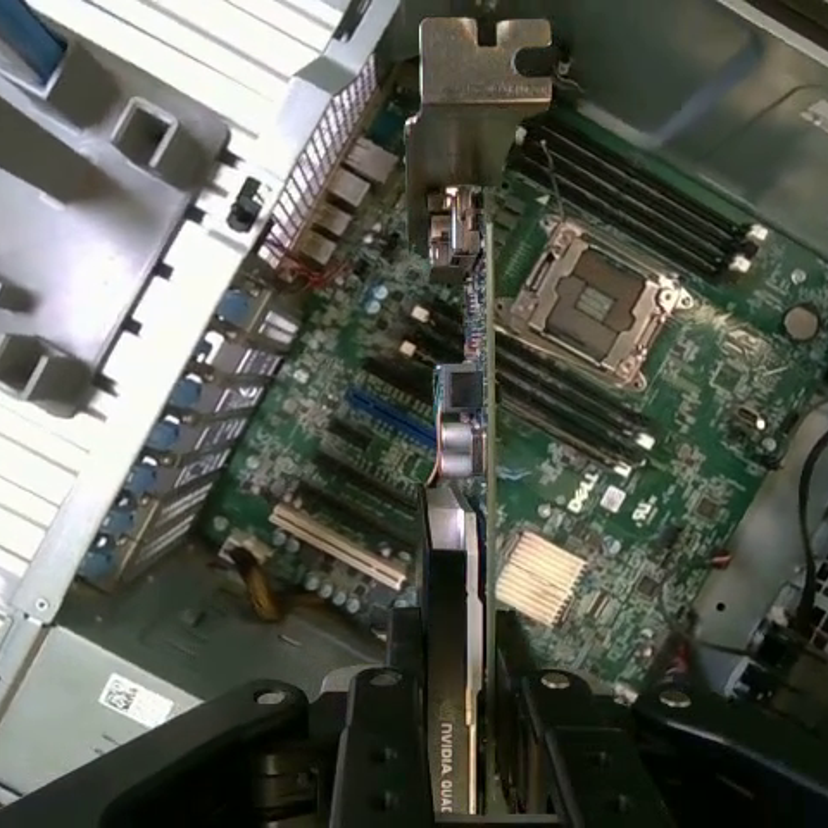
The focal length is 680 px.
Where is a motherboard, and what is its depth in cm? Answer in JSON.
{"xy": [671, 332], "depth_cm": 40.0}
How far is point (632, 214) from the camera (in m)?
0.391
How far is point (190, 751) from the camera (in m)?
0.092
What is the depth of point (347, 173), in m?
0.365
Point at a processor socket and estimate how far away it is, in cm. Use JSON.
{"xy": [595, 302], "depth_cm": 39.7}
